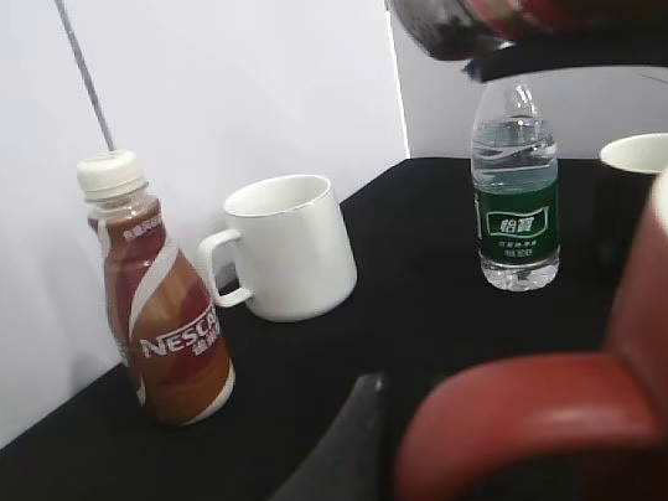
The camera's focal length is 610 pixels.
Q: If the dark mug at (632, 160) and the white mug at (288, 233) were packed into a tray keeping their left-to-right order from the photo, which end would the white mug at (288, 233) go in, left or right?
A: Left
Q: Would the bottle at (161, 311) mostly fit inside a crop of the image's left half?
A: Yes
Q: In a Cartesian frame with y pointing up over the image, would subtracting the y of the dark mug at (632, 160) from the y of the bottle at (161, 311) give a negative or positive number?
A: Negative
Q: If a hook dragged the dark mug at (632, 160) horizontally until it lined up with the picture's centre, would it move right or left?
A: Left
